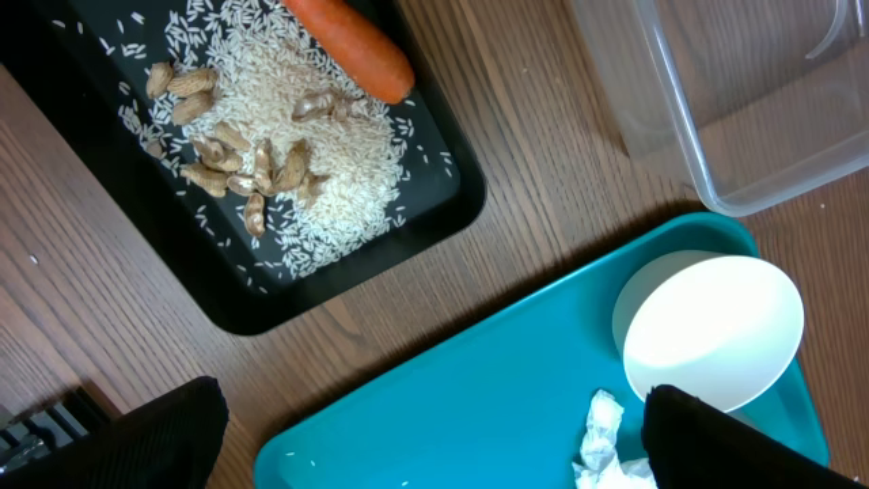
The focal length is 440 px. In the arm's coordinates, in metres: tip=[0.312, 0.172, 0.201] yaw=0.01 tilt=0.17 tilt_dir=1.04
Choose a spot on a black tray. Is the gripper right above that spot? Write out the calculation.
Black tray: at (56, 60)
Where the gripper would land: (408, 200)
Gap right in the picture: about -0.195 m
Gap up in the picture: about 0.083 m
Picture right, in the arm's axes = (cos(yaw), sin(yaw)) = (cos(0.01), sin(0.01)) = (1.000, 0.010)
Picture up, in the arm's axes = (-sin(yaw), cos(yaw)) = (-0.010, 1.000)
Move = gap right * picture right + gap up * picture up = -0.195 * (1.000, 0.010) + 0.083 * (-0.010, 1.000) = (-0.196, 0.081) m
Goal = tip + move = (0.312, 0.172) + (-0.196, 0.081) = (0.116, 0.253) m
Length of the move = sqrt((-0.196)^2 + 0.081^2) = 0.212 m
Lined up (within 0.02 m)? 0.212 >= 0.02, so no
